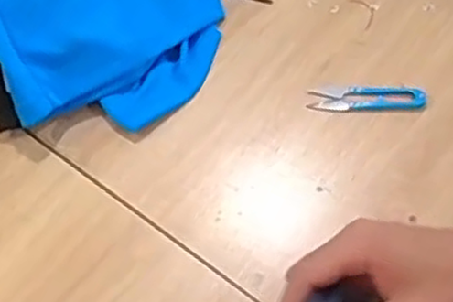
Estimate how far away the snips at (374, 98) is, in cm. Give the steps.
Edge pixels: (312, 100), (428, 98)
True size ≈ 12.0 cm
Apparent size = √((428 − 312)² + (100 − 98)²) = 116 px
Focal length ≈ 710 px
Depth = focal length × true size ÷ apparent size = 710 × 12.0 ÷ 116 = 73.4 cm
